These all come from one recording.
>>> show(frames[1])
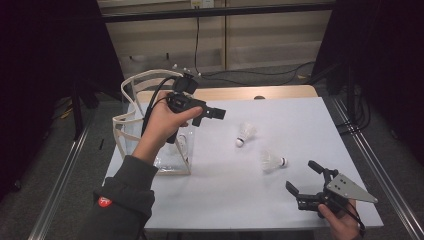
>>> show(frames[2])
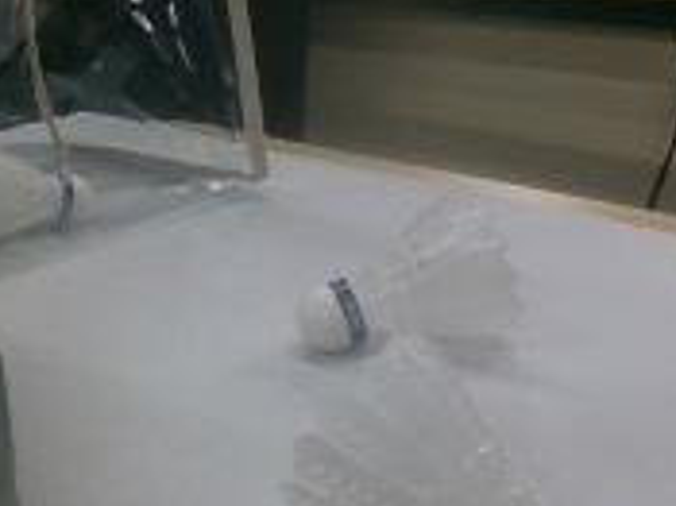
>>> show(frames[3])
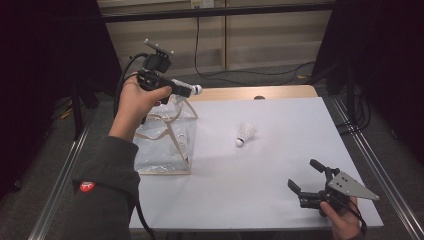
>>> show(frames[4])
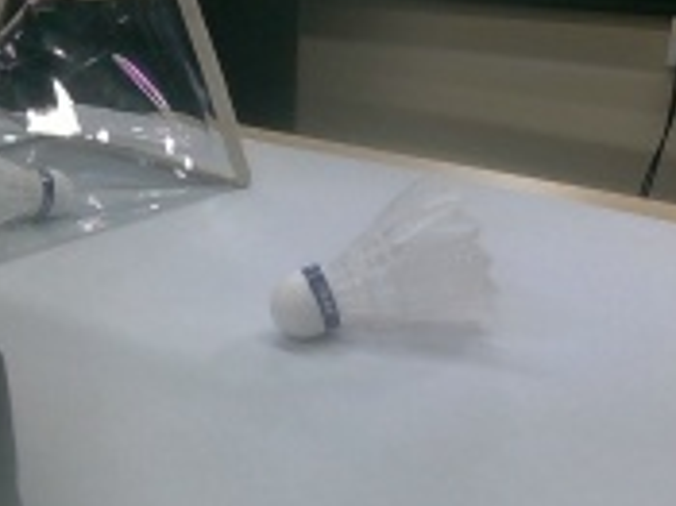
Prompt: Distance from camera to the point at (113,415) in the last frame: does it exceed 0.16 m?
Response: Yes

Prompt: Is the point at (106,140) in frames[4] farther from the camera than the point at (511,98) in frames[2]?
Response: No

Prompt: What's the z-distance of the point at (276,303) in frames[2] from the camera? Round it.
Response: About 0.4 m

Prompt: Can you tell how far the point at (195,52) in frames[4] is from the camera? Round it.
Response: About 0.5 m

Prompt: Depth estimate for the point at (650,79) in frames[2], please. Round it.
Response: About 1.3 m

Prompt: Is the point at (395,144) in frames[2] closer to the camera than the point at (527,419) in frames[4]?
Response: No

